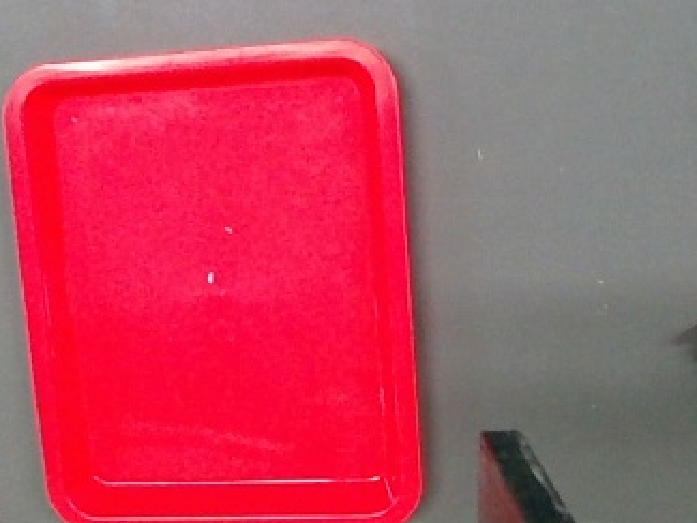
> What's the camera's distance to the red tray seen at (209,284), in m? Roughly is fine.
0.58 m
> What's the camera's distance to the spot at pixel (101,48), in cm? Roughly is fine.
55 cm
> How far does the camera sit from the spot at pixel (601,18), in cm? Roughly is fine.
53 cm
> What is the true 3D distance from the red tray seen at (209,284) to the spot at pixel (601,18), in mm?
317 mm
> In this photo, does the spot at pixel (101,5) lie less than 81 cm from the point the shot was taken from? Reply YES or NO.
YES
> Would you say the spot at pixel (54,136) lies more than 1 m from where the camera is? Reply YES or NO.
NO
